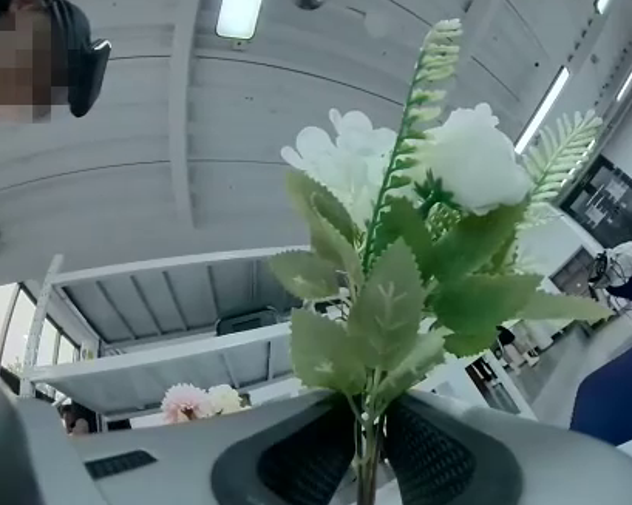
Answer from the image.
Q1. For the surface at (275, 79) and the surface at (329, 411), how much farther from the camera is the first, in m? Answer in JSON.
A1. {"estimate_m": 1.43}

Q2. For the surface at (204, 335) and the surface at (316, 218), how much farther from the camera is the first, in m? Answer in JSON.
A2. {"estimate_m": 1.31}

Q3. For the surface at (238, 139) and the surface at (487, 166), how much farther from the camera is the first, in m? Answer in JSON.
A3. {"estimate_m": 1.66}

